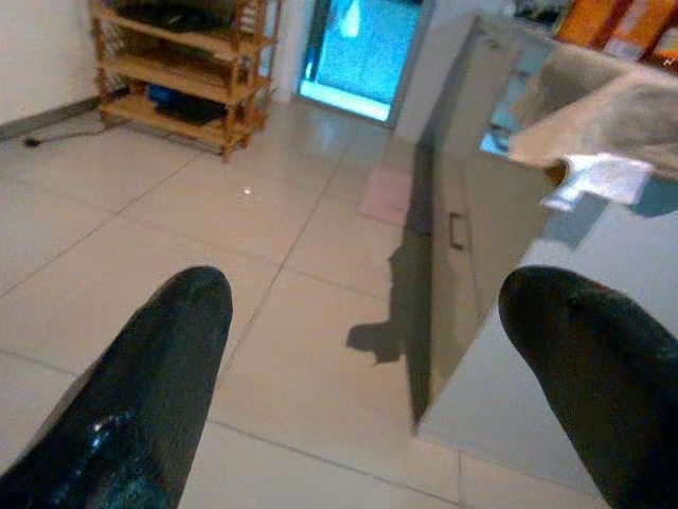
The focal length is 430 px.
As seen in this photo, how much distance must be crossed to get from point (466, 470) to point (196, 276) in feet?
3.04

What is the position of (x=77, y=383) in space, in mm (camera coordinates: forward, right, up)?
(62, -38, -20)

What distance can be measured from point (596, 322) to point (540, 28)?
3.448 feet

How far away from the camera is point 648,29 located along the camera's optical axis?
0.80m

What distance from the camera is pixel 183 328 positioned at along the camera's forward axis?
0.242 feet

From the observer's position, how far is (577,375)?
0.08 m

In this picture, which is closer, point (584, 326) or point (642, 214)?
point (584, 326)

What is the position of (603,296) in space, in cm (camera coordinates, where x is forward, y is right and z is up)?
(7.6, 4.7, -0.8)

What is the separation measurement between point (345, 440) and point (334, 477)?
7.6 cm

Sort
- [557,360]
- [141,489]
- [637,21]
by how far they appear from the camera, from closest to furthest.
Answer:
[141,489] < [557,360] < [637,21]

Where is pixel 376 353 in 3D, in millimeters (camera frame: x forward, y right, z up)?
(1050, 93, -255)

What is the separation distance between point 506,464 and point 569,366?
96.9 centimetres

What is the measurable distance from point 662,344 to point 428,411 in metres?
0.86

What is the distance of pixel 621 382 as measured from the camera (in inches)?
2.61

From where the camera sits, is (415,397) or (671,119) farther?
(415,397)

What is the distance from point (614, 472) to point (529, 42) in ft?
3.18

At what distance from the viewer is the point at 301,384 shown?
0.92 metres

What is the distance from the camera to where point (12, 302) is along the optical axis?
35.75 inches

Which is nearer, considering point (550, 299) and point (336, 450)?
point (550, 299)

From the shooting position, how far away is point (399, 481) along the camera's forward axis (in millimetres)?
806

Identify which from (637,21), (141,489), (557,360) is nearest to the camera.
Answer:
(141,489)

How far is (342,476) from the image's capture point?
2.590 feet

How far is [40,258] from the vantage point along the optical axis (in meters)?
1.03
